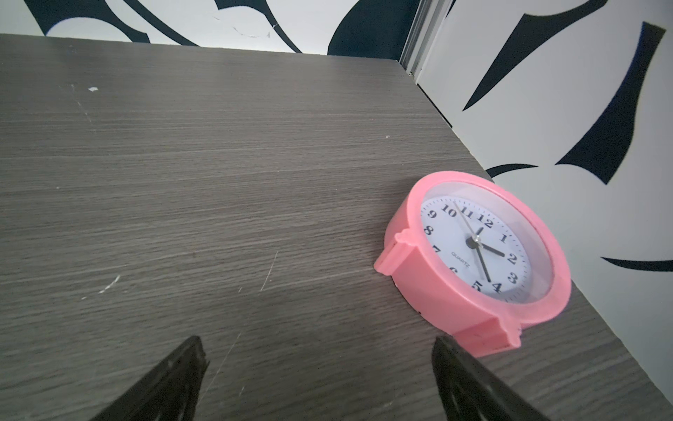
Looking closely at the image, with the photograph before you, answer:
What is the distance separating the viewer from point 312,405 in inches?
4.84

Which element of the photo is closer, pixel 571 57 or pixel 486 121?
pixel 571 57

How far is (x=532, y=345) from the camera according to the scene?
0.514 feet

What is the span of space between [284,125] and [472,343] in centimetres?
23.7

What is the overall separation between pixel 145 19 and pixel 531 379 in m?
0.528

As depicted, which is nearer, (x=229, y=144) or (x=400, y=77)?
(x=229, y=144)

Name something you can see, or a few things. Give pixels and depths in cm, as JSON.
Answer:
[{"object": "round pink plastic clock", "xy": [473, 252], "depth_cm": 15.4}]

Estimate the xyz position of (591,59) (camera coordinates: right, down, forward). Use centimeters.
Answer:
(25.8, -13.8, 22.8)

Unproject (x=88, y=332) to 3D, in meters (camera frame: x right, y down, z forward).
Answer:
(-0.129, 0.061, 0.127)

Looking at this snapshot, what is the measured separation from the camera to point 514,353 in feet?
0.498

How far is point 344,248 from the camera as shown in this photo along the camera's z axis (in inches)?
6.98

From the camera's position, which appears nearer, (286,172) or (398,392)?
(398,392)

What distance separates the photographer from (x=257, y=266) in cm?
16.1

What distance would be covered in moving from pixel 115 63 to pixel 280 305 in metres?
0.347

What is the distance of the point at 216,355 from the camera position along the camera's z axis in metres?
0.129

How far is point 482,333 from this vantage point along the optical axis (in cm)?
12.9

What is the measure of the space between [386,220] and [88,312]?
0.201m

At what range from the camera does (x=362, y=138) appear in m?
0.263
